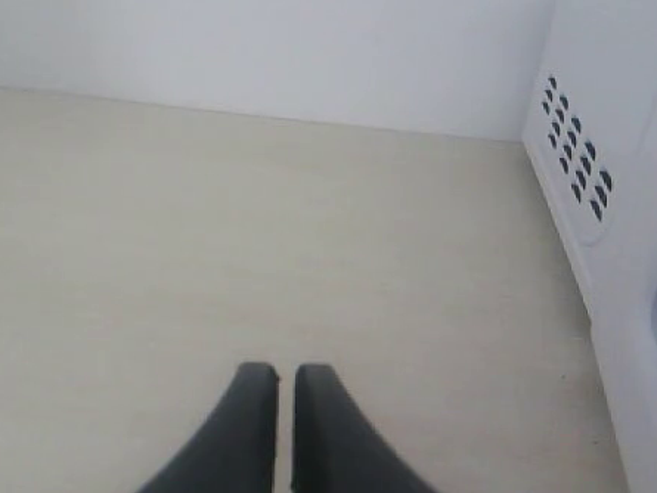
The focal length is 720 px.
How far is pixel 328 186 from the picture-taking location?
1.848ft

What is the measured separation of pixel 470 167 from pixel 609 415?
277 millimetres

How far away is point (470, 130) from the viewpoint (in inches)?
25.36

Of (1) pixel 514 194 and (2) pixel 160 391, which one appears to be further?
(1) pixel 514 194

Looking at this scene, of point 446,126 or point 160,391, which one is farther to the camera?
point 446,126

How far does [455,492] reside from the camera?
32.8cm

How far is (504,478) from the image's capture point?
33.7 cm

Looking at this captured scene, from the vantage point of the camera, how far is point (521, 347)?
41.7cm

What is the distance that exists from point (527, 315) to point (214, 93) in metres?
0.356

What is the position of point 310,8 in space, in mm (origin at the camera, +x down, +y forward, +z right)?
(-196, 600, -15)

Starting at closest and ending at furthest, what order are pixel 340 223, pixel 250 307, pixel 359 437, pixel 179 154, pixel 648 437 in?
pixel 359 437 < pixel 648 437 < pixel 250 307 < pixel 340 223 < pixel 179 154

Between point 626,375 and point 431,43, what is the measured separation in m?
0.342

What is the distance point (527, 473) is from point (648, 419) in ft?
0.190

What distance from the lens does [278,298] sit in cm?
43.8

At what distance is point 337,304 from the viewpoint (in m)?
0.437

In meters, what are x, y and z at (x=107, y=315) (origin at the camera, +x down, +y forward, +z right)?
(0.039, 0.412, -0.127)

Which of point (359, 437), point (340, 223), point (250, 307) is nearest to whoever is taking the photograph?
point (359, 437)

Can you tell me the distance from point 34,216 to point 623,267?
37.2cm

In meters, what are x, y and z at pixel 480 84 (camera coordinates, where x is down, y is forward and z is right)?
(-0.136, 0.619, 0.127)

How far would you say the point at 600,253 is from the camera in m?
0.406

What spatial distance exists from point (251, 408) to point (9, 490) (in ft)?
0.860

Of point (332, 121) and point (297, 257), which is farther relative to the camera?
point (332, 121)

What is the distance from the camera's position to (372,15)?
59.7 centimetres
